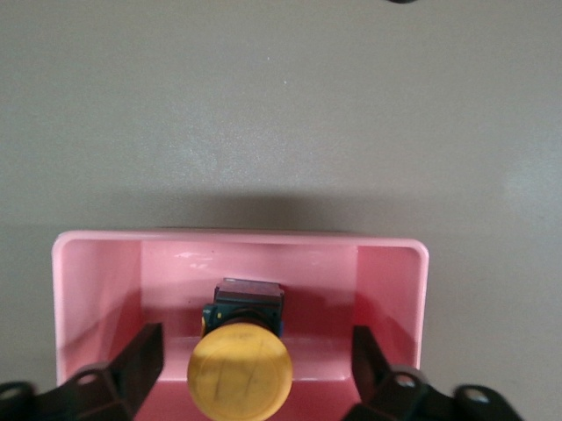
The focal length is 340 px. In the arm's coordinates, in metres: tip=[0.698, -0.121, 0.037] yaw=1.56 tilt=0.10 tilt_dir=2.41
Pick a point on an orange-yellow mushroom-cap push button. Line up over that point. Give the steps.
Orange-yellow mushroom-cap push button: pixel (239, 378)
Spot straight below the gripper: (260, 335)
Error right in the image ~ -0.008 m
Error up in the image ~ 0.002 m
Image right, in the arm's axes = (cos(yaw), sin(yaw)) = (cos(1.56), sin(1.56)) = (0.011, 1.000)
Image up, in the arm's axes = (-sin(yaw), cos(yaw)) = (-1.000, 0.011)
Move = error right * image right + error up * image up = -0.008 * (0.011, 1.000) + 0.002 * (-1.000, 0.011) = (-0.002, -0.008) m
Goal = tip + move = (0.698, -0.121) + (-0.002, -0.008) = (0.696, -0.129) m
Distance to move = sqrt((-0.002)**2 + (-0.008)**2) = 0.008 m
Lined up to begin with (within 0.02 m)? 0.008 < 0.02, so yes
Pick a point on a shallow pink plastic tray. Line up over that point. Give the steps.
Shallow pink plastic tray: pixel (386, 281)
Spot straight below the gripper: (260, 335)
Error right in the image ~ 0.063 m
Error up in the image ~ 0.025 m
Image right, in the arm's axes = (cos(yaw), sin(yaw)) = (cos(1.56), sin(1.56)) = (0.011, 1.000)
Image up, in the arm's axes = (-sin(yaw), cos(yaw)) = (-1.000, 0.011)
Move = error right * image right + error up * image up = 0.063 * (0.011, 1.000) + 0.025 * (-1.000, 0.011) = (-0.024, 0.063) m
Goal = tip + move = (0.698, -0.121) + (-0.024, 0.063) = (0.674, -0.058) m
Distance to move = sqrt((-0.024)**2 + 0.063**2) = 0.067 m
Lined up to begin with (within 0.02 m)? 0.067 >= 0.02, so no
